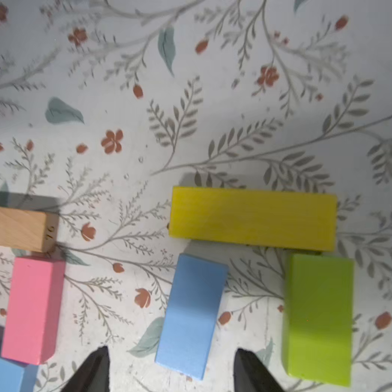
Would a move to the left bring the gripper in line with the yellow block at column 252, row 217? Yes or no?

No.

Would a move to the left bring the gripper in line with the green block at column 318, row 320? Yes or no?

No.

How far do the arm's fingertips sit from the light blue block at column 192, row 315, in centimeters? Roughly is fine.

roughly 5 cm

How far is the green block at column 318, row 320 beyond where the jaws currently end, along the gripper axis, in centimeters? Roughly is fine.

About 3 cm.

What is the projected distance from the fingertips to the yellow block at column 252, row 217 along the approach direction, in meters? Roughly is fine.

Around 0.06 m forward.

